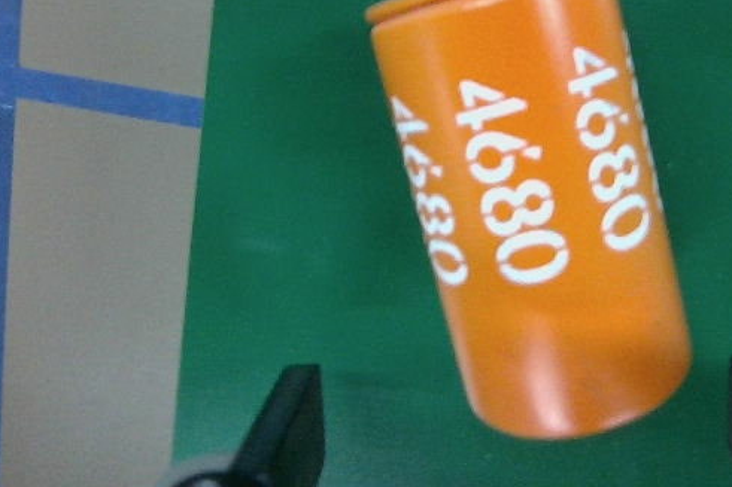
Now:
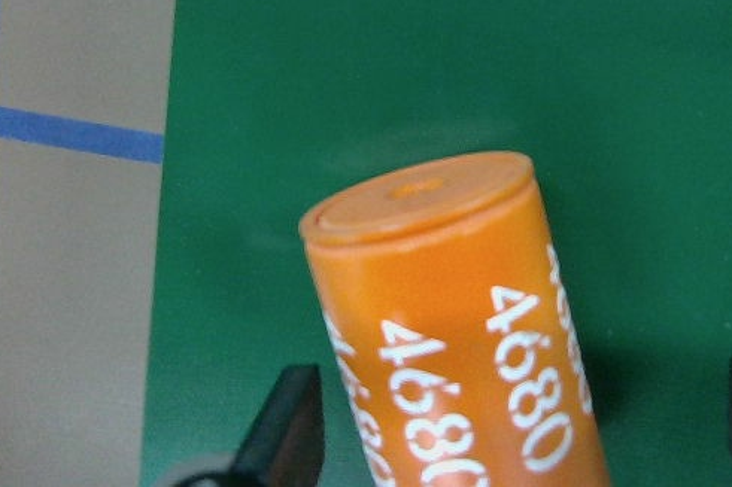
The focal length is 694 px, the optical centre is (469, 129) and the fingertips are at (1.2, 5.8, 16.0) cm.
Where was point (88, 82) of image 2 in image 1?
[119, 40]
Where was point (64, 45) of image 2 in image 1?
[91, 3]
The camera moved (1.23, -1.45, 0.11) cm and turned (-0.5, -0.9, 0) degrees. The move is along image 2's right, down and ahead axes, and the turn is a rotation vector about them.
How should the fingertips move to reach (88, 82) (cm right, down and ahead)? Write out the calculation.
In image 1: (119, 40)
Lens distortion: small
With the camera's turn undone = (119, 40) rotated by (0.5, 0.9, 0) degrees = (132, 35)
Parallax in y = 35 − 82 = -47 px
Pixels from centre = 35 − 129 = -94 px
Depth = (focal length × move down − pixels from centre × move ahead) / parallax = (694 × (-1.45) − (-94) × 0.11) / (-47) = (-1006.3 − (-10.34)) / (-47) = -995.96 / (-47) = 21.2 cm
Right of the camera = (x − centre x) × depth / focal length = (88 − 469) × 21.2 / 694 = -11.6 cm
Down from the camera = (y − centre y) × depth / focal length = (82 − 129) × 21.2 / 694 = -1.4 cm
Offset = (right, down, depth) − fingertips = (-11.6, -1.4, 21.2) − (1.2, 5.8, 16.0) = (-12.8, -7.2, 5.2) cm
Between the fingers? no
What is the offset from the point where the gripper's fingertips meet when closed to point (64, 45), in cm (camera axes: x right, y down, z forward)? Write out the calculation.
In image 1: (91, 3)
Lens distortion: small
With the camera's turn undone = (91, 3) rotated by (0.5, 0.9, 0) degrees = (104, -2)
Parallax in y = -2 − 45 = -47 px
Pixels from centre = -2 − 129 = -131 px
Depth = (focal length × move down − pixels from centre × move ahead) / parallax = (694 × (-1.45) − (-131) × 0.11) / (-47) = (-1006.3 − (-14.41)) / (-47) = -991.89 / (-47) = 21.1 cm
Right of the camera = (x − centre x) × depth / focal length = (64 − 469) × 21.1 / 694 = -12.3 cm
Down from the camera = (y − centre y) × depth / focal length = (45 − 129) × 21.1 / 694 = -2.6 cm
Offset = (right, down, depth) − fingertips = (-12.3, -2.6, 21.1) − (1.2, 5.8, 16.0) = (-13.5, -8.4, 5.1) cm
Between the fingers? no
